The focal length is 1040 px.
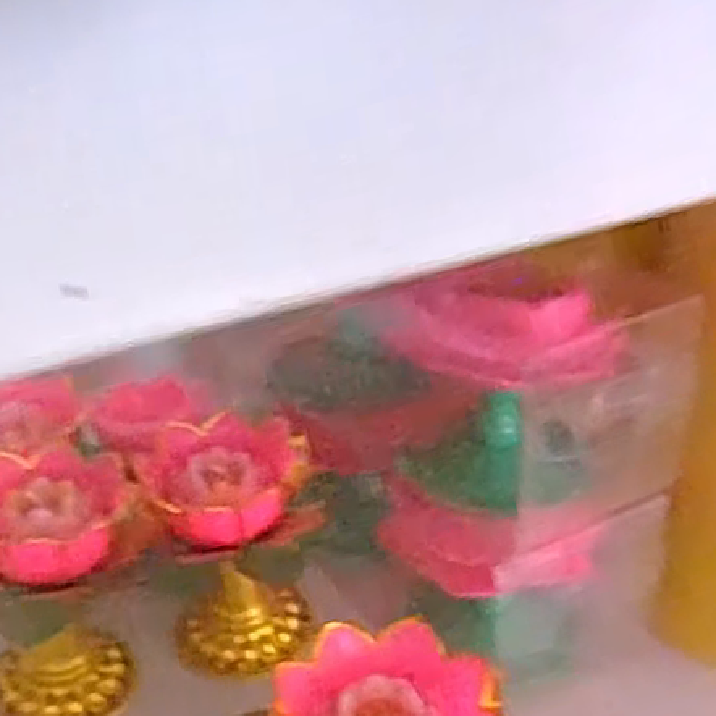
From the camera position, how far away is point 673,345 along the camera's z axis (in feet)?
1.411

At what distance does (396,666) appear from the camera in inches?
13.28

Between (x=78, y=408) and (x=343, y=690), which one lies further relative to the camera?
(x=78, y=408)

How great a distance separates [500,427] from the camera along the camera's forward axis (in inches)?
16.97

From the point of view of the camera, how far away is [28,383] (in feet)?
1.611

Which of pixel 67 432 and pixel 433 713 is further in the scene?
pixel 67 432

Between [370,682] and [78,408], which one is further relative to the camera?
[78,408]

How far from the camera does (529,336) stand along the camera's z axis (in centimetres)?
41.1

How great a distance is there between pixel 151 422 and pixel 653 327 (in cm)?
22.2

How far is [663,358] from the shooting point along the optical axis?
0.431 metres

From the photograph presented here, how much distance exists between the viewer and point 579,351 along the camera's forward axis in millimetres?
406

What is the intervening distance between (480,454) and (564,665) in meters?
0.102

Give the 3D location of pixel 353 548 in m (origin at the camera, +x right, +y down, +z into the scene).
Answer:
(-0.002, 0.096, 0.523)

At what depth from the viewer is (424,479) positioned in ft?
1.451

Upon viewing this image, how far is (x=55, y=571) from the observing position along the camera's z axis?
0.406 meters

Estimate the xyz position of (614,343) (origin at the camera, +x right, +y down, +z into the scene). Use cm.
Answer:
(10.0, -0.6, 40.7)

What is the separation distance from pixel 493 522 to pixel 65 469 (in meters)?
0.182

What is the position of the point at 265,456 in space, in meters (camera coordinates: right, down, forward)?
(-0.040, 0.043, 0.452)

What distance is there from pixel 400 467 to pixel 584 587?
0.092 meters

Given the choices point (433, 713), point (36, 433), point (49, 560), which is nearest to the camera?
point (433, 713)

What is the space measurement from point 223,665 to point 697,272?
26.7cm

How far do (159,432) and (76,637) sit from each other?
97 millimetres

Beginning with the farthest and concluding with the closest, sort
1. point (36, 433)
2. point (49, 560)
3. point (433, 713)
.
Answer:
point (36, 433) > point (49, 560) > point (433, 713)
